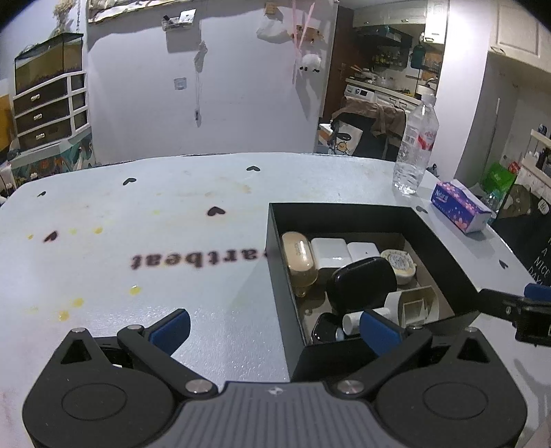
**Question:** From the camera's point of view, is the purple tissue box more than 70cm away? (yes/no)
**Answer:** No

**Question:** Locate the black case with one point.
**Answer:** (x=362, y=284)

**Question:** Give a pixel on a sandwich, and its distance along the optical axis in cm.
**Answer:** No sandwich in view, so I can't say.

